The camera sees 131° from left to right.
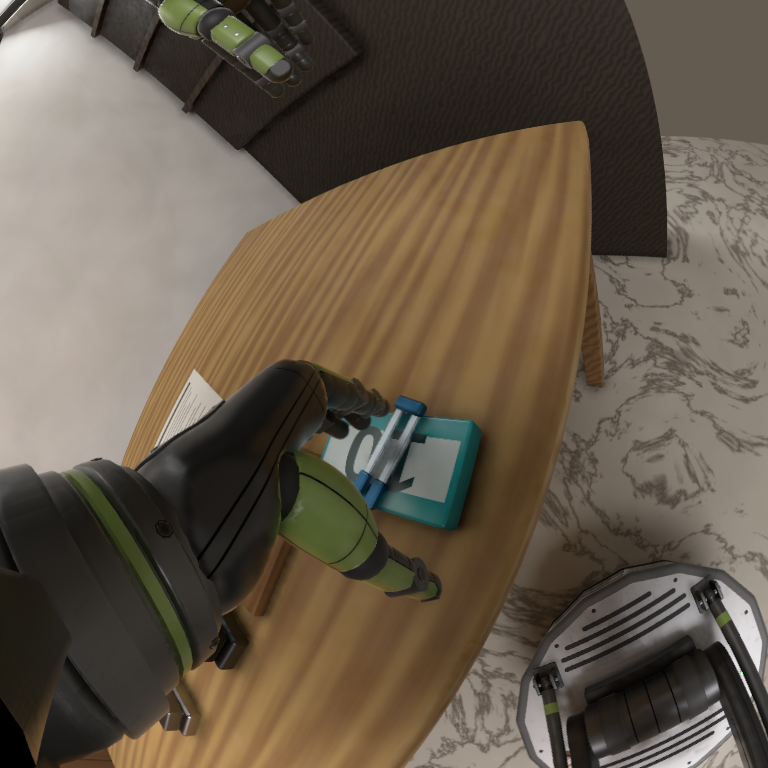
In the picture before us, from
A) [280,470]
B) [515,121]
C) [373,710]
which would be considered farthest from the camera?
[515,121]

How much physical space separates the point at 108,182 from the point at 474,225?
1309mm

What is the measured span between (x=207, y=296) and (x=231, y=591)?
1017 mm

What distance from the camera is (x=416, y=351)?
0.307 metres

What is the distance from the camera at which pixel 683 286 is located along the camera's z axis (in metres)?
0.764

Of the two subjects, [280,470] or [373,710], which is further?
[373,710]

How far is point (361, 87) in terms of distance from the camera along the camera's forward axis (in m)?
0.761

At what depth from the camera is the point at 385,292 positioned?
1.237 ft

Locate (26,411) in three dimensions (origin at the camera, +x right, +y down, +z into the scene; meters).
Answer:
(-1.223, 0.094, 0.681)

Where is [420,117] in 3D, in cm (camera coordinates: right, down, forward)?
(11.3, -82.8, 81.4)

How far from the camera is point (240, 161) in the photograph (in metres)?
1.155

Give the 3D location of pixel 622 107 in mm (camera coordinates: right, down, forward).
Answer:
(612, -709, 496)

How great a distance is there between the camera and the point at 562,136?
0.335 m

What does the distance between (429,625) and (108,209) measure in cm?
143.4

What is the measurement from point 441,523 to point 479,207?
0.348 meters

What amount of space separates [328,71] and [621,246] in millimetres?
1118

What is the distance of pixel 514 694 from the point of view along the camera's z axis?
56.0cm

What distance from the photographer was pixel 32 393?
0.698 meters

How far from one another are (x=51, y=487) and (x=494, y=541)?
219 mm

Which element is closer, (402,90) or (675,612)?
(675,612)

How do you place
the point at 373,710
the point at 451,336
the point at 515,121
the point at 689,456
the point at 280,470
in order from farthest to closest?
the point at 515,121, the point at 689,456, the point at 451,336, the point at 373,710, the point at 280,470

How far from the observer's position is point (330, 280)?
18.39 inches

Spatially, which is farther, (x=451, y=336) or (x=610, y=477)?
(x=610, y=477)
